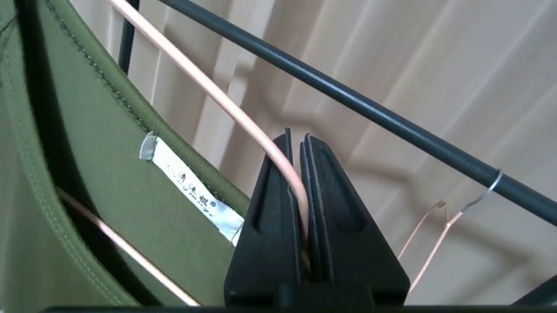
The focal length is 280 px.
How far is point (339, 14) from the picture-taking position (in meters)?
0.46

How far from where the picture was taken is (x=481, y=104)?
43.9 centimetres

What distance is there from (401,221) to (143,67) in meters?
0.69

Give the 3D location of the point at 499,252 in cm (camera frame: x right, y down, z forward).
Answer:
(41.5, 18.3, 52.2)

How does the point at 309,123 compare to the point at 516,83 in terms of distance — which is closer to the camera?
the point at 516,83

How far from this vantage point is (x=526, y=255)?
50.5cm

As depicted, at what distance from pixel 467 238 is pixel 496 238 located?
0.04 metres

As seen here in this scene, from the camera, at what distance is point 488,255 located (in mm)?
531

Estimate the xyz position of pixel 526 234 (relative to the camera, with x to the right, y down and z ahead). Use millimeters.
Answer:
(441, 140, 493)

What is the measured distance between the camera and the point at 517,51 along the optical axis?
1.301ft

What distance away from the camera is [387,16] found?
436mm

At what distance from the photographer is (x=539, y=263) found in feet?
1.65

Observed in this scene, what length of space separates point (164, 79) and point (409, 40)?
1.765 feet

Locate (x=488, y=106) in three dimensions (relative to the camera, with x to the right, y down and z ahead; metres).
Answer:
(0.329, -0.076, 0.436)

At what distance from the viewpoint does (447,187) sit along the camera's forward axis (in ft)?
1.68

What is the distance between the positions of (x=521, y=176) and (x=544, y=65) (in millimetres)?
173

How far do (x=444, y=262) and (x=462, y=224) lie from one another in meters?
0.09

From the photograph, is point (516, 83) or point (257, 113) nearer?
point (516, 83)

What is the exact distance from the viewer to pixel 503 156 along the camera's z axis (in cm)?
45.4

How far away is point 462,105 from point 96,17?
77.6 cm

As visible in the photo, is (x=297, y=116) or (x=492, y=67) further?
(x=297, y=116)
